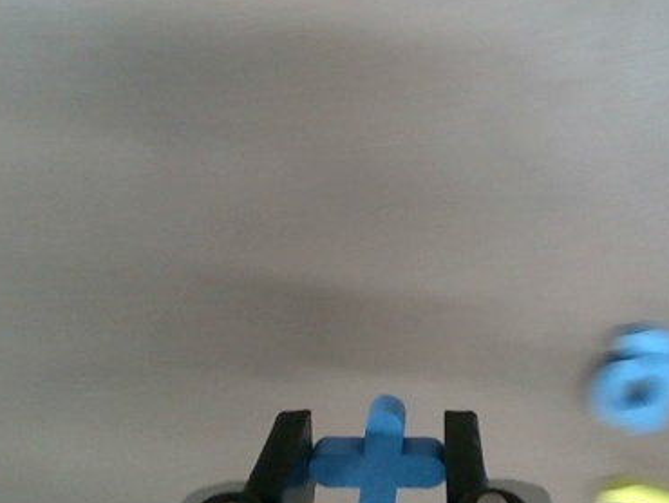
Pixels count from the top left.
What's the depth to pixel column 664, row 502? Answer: Approximately 9 in
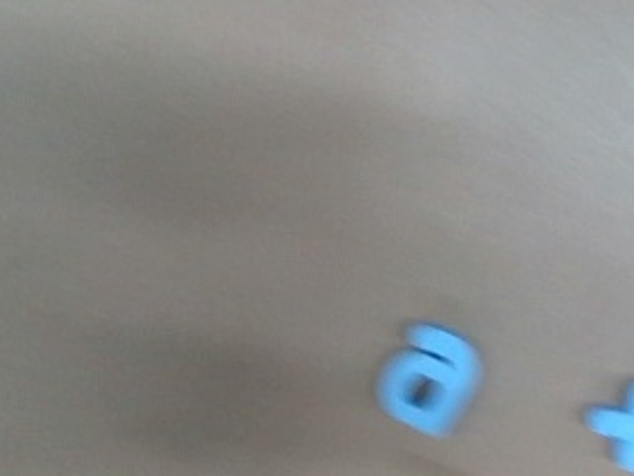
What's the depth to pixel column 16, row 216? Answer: Approximately 11 in
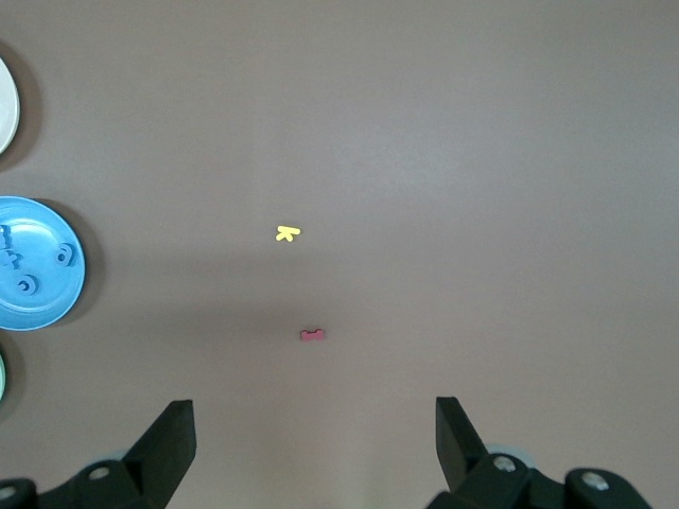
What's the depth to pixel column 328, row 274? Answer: Approximately 25 in
